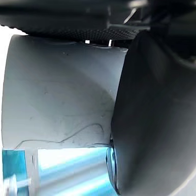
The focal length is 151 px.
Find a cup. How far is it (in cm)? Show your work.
Location: (58, 99)
Opposite edges: (54, 148), (68, 42)
Size in the image = sqrt((68 - 54)^2 + (148 - 42)^2) = 107 px
Physical size ≈ 5.6 cm
Distance from the camera = focal length * physical size / size in the image = 151 * 5.6 / 107 = 7.9 cm
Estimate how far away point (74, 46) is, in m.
0.083
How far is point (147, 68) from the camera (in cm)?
5.0
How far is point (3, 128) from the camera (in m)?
0.075
